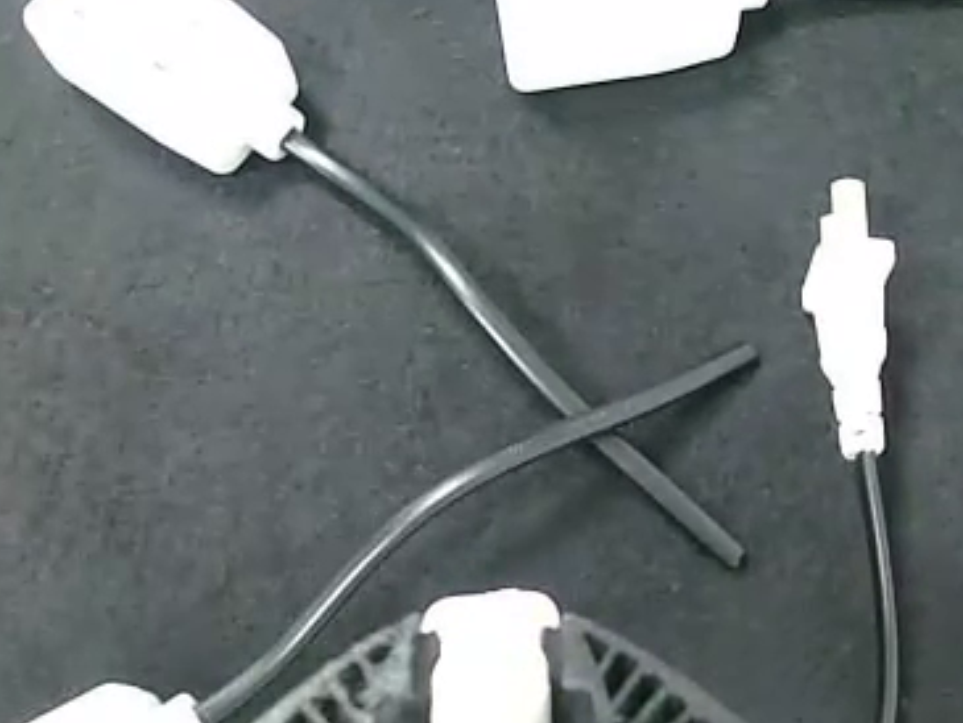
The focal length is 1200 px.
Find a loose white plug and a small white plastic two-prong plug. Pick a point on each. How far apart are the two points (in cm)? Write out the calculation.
Loose white plug: at (848, 310), depth ≈ 22.6 cm
Small white plastic two-prong plug: at (489, 716), depth ≈ 12.2 cm
Gap in the image plane ≈ 8.4 cm
Depth gap = 22.6 - 12.2 = 10.4 cm
Straight-line distance = √(gap in the image plane² + depth gap²) = √(8.4² + 10.4²) = 13.4 cm
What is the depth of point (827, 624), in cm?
22.4
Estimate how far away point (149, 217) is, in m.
0.257
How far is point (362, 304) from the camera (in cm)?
24.8
